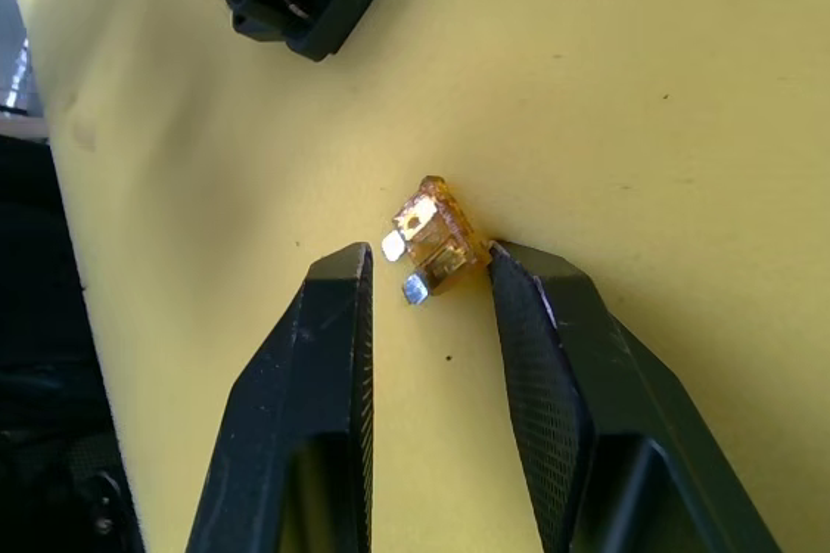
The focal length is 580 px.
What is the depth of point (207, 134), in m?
0.171
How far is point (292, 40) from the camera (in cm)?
12.6
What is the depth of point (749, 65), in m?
0.073
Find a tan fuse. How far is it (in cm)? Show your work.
Pixel: (434, 239)
Opposite edges: (408, 203), (452, 278)
Span in the image = √((452 - 408)² + (278 - 203)²) = 87 px
Physical span ≈ 1.6 cm
Depth = focal length · physical span / span in the image = 580 · 1.6 / 87 = 10.7 cm
